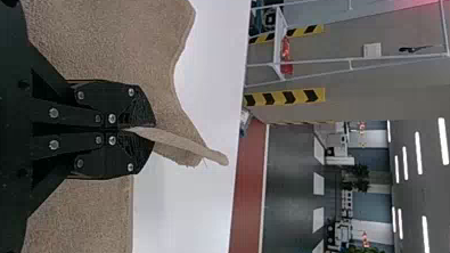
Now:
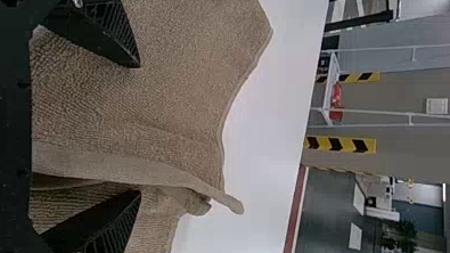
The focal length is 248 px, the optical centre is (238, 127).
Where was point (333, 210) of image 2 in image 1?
[296, 162]
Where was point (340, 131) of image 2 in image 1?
[292, 84]
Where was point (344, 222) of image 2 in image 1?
[307, 173]
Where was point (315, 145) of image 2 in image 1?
[271, 101]
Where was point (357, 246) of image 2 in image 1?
[320, 192]
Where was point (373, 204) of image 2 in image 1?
[331, 153]
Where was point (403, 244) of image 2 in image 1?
[359, 184]
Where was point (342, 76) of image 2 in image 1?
[289, 31]
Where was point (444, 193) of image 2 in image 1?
[389, 134]
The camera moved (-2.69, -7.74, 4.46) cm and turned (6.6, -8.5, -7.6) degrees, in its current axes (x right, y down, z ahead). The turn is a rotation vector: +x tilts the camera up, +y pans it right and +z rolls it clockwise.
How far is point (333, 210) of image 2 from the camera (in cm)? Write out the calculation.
In image 1: (296, 162)
Lens distortion: small
With the camera's turn undone = (296, 162) rotated by (-6.6, 8.5, 7.6) degrees = (331, 205)
Disparity in y = 205 - 210 = -5 px, too small to triangulate
Estimated depth ≈ 426.2 cm
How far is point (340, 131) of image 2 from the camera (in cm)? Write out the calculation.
In image 1: (292, 84)
Lens distortion: small
With the camera's turn undone = (292, 84) rotated by (-6.6, 8.5, 7.6) degrees = (335, 122)
Disparity in y = 122 - 131 = -9 px, too small to triangulate
Estimated depth ≈ 205.4 cm
